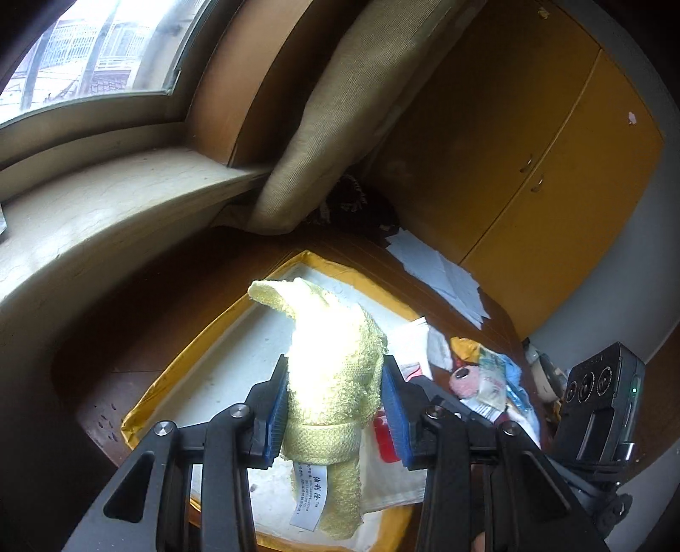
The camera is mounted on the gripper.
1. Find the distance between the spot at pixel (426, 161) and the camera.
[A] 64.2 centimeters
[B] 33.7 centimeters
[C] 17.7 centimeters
A
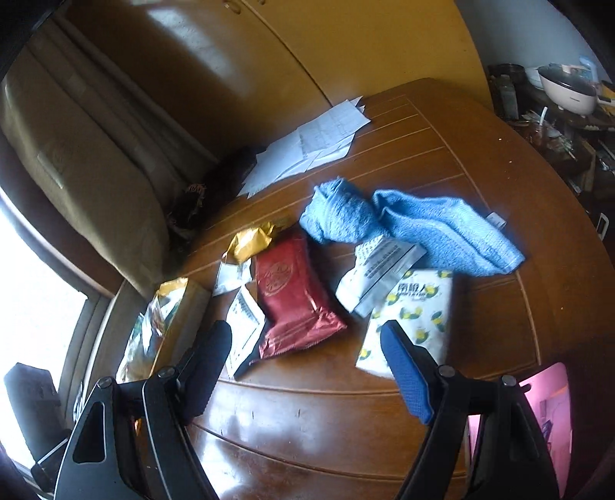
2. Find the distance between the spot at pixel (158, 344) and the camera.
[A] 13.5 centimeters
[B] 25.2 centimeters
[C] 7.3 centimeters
B
